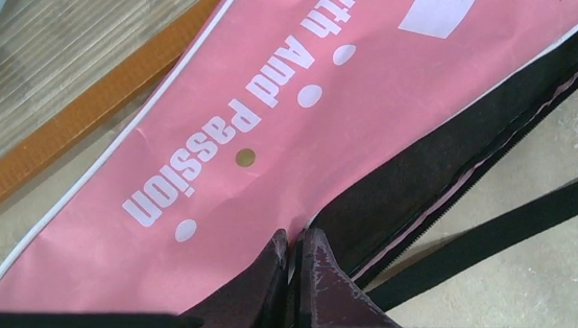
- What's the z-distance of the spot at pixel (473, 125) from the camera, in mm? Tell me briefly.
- Looking through the camera, the spot at pixel (473, 125) is about 233 mm away.
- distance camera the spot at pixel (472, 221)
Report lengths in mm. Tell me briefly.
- The range from the camera to the spot at pixel (472, 221) is 258 mm.
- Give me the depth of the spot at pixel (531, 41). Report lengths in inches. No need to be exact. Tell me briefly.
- The spot at pixel (531, 41) has a depth from the camera of 8 in.
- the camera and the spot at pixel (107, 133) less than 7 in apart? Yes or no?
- no
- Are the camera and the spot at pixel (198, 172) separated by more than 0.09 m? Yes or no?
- yes
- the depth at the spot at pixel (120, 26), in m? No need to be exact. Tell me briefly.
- In camera coordinates, the spot at pixel (120, 26) has a depth of 0.30 m.
